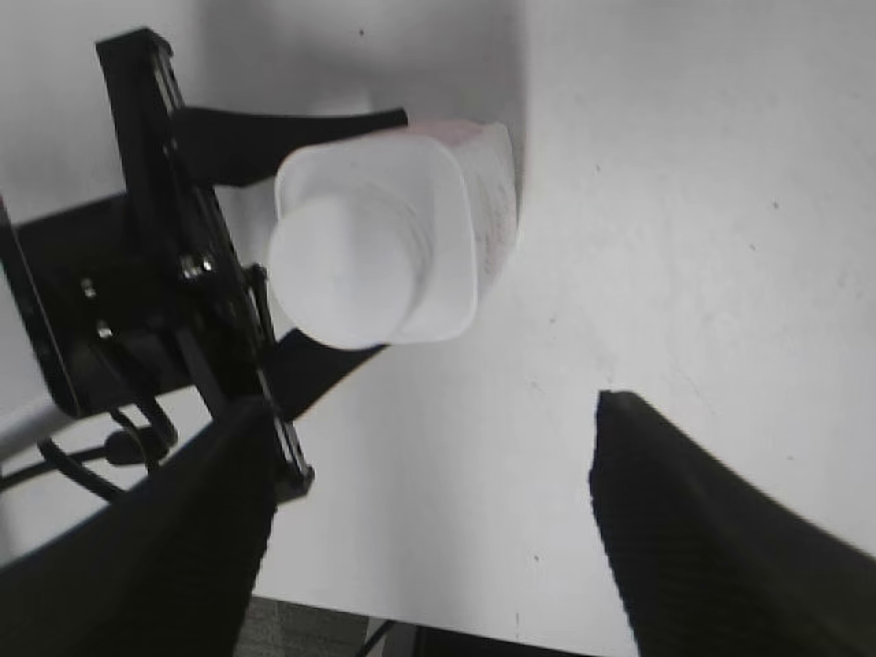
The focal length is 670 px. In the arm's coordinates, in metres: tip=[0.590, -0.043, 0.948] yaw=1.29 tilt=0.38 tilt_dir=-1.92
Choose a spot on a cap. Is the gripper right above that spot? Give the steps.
Cap: pixel (344, 274)
Going straight down, the gripper lands at: (580, 217)
Gap right in the picture: about -0.037 m
Gap up in the picture: about 0.015 m (measured in the arm's xy plane; from this camera angle, the point appears below the landing spot)
Picture right, in the arm's axes = (cos(yaw), sin(yaw)) = (cos(1.29), sin(1.29)) = (0.277, 0.961)
Picture up, in the arm's axes = (-sin(yaw), cos(yaw)) = (-0.961, 0.277)
Move = gap right * picture right + gap up * picture up = -0.037 * (0.277, 0.961) + 0.015 * (-0.961, 0.277) = (-0.025, -0.031) m
Target = tip + move = (0.590, -0.043) + (-0.025, -0.031) = (0.565, -0.074) m
Length of the move = sqrt((-0.025)^2 + (-0.031)^2) = 0.040 m
Lined up (within 0.02 m)? 0.040 >= 0.02, so no
